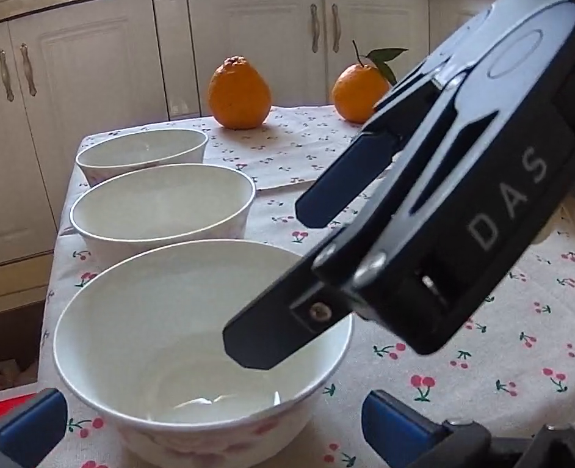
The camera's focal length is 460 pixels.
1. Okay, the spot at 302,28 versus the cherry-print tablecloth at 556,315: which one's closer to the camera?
cherry-print tablecloth at 556,315
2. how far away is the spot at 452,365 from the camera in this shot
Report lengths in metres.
0.212
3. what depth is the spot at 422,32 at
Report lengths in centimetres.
132.9
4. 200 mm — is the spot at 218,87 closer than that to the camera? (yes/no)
no
